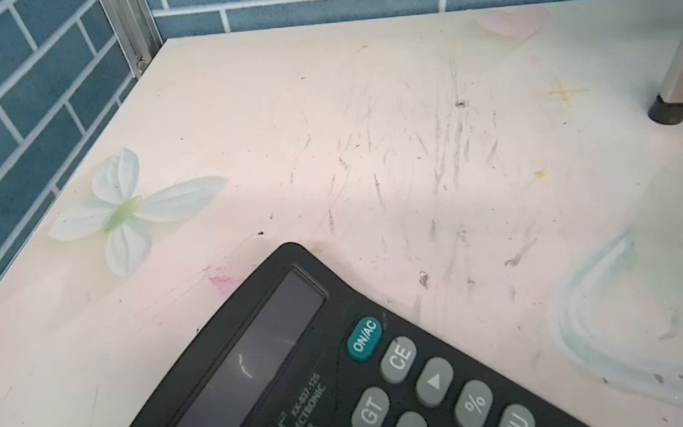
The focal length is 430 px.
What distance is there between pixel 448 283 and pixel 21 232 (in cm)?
33.6

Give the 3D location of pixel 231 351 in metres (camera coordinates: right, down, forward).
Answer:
(-0.042, 0.049, 0.160)

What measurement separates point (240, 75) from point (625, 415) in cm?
32.3

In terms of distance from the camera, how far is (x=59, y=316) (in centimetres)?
22.5

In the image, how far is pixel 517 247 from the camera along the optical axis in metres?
0.23

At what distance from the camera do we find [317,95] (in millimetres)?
332

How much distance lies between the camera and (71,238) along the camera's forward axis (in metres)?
0.26

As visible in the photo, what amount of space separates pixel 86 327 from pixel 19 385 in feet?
0.13

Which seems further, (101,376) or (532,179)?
(532,179)

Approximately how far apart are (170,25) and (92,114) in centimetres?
13.2

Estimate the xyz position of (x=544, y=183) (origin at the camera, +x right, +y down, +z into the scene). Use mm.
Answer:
(107, -15, 253)

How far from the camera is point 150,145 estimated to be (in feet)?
1.04

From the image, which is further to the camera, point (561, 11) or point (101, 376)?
point (561, 11)

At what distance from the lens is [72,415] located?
0.19 meters

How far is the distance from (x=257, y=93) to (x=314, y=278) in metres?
0.21

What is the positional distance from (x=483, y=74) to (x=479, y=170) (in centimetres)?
9.3

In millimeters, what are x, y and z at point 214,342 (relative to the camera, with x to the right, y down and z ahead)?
(-49, 46, 159)

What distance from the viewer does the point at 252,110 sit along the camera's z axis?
1.080 feet

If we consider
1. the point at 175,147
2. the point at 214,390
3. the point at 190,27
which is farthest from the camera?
the point at 190,27

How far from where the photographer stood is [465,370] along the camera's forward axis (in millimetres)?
170

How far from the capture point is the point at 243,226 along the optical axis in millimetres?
254

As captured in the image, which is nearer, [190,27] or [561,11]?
[561,11]

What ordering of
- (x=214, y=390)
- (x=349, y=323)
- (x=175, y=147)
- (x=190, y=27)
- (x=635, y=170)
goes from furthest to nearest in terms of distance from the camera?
(x=190, y=27) → (x=175, y=147) → (x=635, y=170) → (x=349, y=323) → (x=214, y=390)
